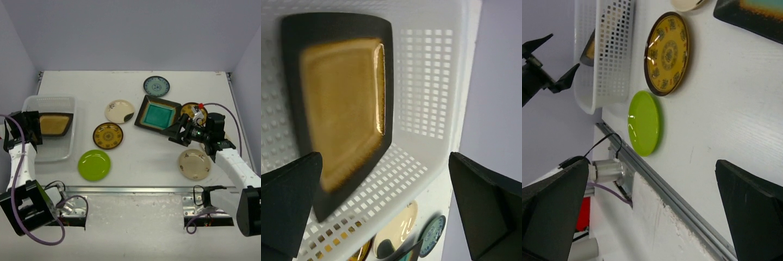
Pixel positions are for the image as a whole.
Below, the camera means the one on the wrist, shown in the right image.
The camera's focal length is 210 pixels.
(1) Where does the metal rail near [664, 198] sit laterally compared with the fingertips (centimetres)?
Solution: right 2.6
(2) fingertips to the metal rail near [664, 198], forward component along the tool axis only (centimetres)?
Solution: 11.0
